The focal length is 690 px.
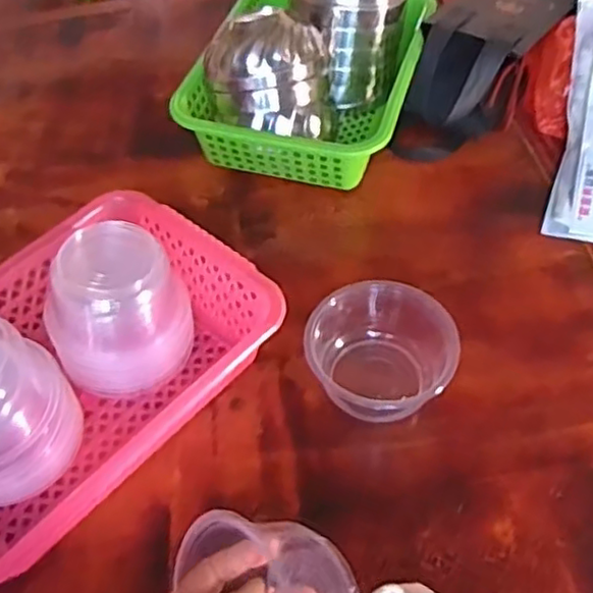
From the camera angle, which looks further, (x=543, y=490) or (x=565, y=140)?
(x=565, y=140)

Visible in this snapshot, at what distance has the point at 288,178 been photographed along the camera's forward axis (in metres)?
0.72

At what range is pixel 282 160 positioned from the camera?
688mm

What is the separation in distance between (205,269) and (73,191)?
24.2 centimetres

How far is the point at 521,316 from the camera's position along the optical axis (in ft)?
2.03

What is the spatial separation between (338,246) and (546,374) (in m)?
0.23

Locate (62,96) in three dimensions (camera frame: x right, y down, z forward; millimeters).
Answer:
(-286, -244, 837)

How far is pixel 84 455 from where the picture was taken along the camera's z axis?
53.9 centimetres

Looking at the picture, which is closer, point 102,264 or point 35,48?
point 102,264

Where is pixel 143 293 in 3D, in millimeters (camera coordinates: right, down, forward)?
(-119, -2, 531)

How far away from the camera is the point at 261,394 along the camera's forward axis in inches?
22.52

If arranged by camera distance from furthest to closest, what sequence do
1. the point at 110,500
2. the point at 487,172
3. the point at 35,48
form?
the point at 35,48 → the point at 487,172 → the point at 110,500

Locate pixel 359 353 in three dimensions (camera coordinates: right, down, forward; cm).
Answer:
(5.2, 4.8, 58.6)

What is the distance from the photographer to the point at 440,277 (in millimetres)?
647

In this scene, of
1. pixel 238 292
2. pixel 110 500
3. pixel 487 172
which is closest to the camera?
pixel 110 500

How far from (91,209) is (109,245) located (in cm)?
8.6

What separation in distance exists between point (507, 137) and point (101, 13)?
22.97 inches

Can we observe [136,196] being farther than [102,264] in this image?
Yes

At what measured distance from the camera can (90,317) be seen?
0.53 meters

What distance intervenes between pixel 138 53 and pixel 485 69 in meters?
0.44

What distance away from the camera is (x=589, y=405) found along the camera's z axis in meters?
0.56

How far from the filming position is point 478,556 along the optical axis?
19.17 inches

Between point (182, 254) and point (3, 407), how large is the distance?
0.658 feet
